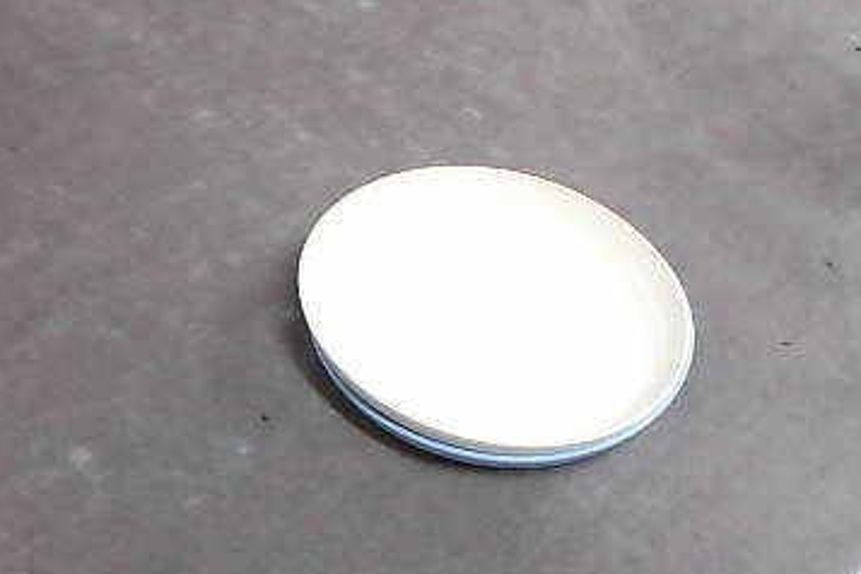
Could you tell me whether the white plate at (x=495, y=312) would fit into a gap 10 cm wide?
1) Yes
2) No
2)
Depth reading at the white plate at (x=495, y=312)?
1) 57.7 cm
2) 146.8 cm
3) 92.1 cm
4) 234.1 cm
1)
